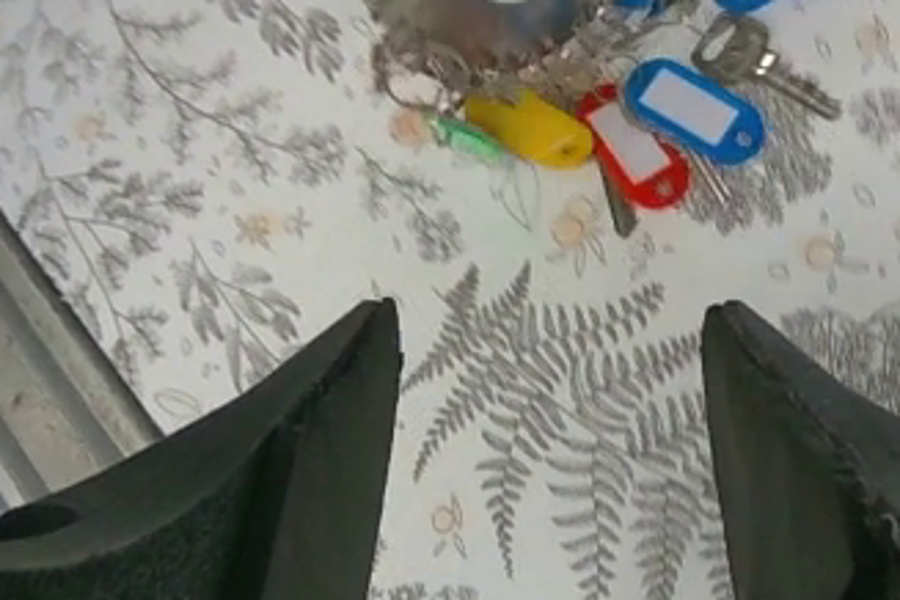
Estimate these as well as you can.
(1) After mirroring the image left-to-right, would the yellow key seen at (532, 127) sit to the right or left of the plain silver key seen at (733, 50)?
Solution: right
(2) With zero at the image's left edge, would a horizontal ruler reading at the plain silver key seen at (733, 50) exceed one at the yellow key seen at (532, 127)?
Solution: yes
